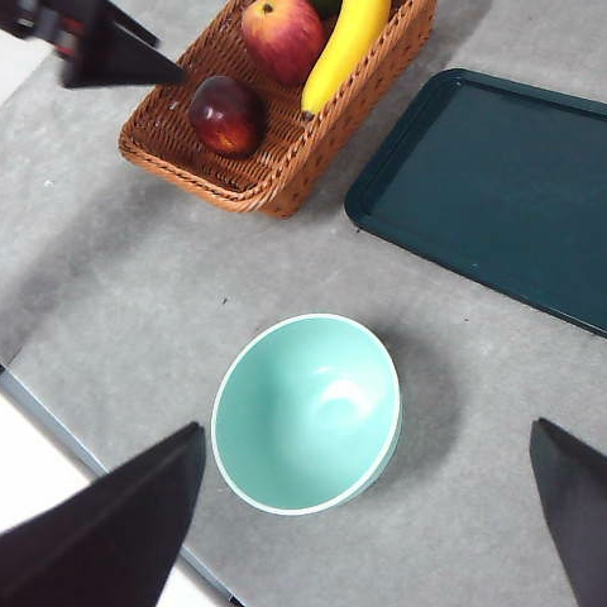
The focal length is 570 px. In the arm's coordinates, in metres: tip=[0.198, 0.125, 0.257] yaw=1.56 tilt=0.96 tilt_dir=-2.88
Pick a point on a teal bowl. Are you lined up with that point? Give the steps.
Teal bowl: pixel (307, 412)
Where the gripper would land if it went straight down: (518, 567)
Offset right in the image ≈ -0.126 m
Offset up in the image ≈ 0.097 m
Image right, in the arm's axes = (cos(yaw), sin(yaw)) = (cos(1.56), sin(1.56)) = (0.011, 1.000)
Image up, in the arm's axes = (-sin(yaw), cos(yaw)) = (-1.000, 0.011)
Move = offset right × image right + offset up × image up = -0.126 × (0.011, 1.000) + 0.097 × (-1.000, 0.011) = (-0.098, -0.125) m
New position = tip + move = (0.198, 0.125) + (-0.098, -0.125) = (0.100, 0.000) m
Length of the move = √((-0.098)² + (-0.125)²) = 0.159 m
Lined up (within 0.02 m)? 0.159 ≥ 0.02, so no
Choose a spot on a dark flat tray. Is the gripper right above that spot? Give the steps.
Dark flat tray: pixel (560, 202)
Where the gripper would land if it went straight down: (518, 567)
Offset right in the image ≈ 0.061 m
Offset up in the image ≈ 0.227 m
Image right, in the arm's axes = (cos(yaw), sin(yaw)) = (cos(1.56), sin(1.56)) = (0.011, 1.000)
Image up, in the arm's axes = (-sin(yaw), cos(yaw)) = (-1.000, 0.011)
Move = offset right × image right + offset up × image up = 0.061 × (0.011, 1.000) + 0.227 × (-1.000, 0.011) = (-0.226, 0.063) m
New position = tip + move = (0.198, 0.125) + (-0.226, 0.063) = (-0.028, 0.188) m
Length of the move = √((-0.226)² + 0.063²) = 0.235 m
Lined up (within 0.02 m)? 0.235 ≥ 0.02, so no
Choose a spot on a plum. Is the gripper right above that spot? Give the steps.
Plum: pixel (225, 114)
Where the gripper would land if it went straight down: (518, 567)
Offset right in the image ≈ -0.186 m
Offset up in the image ≈ 0.342 m
Image right, in the arm's axes = (cos(yaw), sin(yaw)) = (cos(1.56), sin(1.56)) = (0.011, 1.000)
Image up, in the arm's axes = (-sin(yaw), cos(yaw)) = (-1.000, 0.011)
Move = offset right × image right + offset up × image up = -0.186 × (0.011, 1.000) + 0.342 × (-1.000, 0.011) = (-0.344, -0.182) m
New position = tip + move = (0.198, 0.125) + (-0.344, -0.182) = (-0.146, -0.057) m
Length of the move = √((-0.344)² + (-0.182)²) = 0.389 m
Lined up (within 0.02 m)? 0.389 ≥ 0.02, so no
